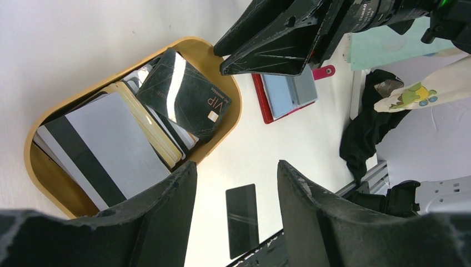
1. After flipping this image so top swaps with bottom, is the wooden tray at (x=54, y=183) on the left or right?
Left
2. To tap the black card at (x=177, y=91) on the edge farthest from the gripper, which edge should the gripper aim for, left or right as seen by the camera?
Left
